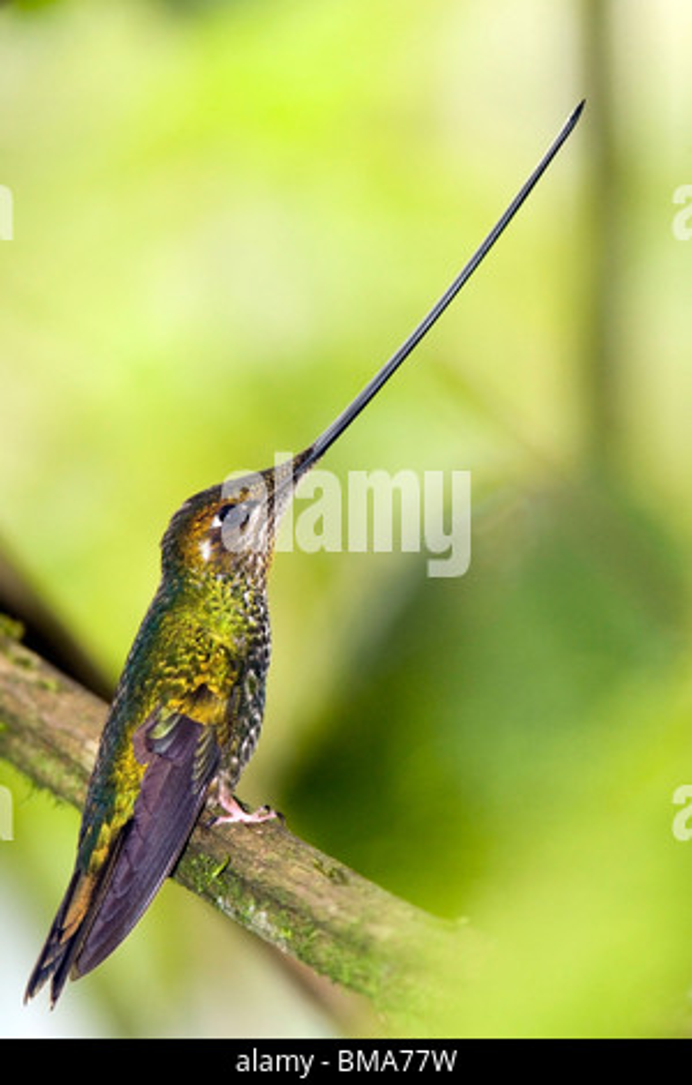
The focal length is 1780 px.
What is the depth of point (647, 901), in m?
0.225
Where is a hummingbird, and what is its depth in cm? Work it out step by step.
Position in the image: (199, 684)
Opposite edges: (33, 996), (580, 109)
Size in the image = sqrt((580 - 33)**2 + (996 - 109)**2) = 1042 px
True size ~ 21.5 cm
Depth = focal length * true size / size in the image = 1780 * 21.5 / 1042 = 36.7 cm
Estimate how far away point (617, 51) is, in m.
0.449
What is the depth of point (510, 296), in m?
0.487
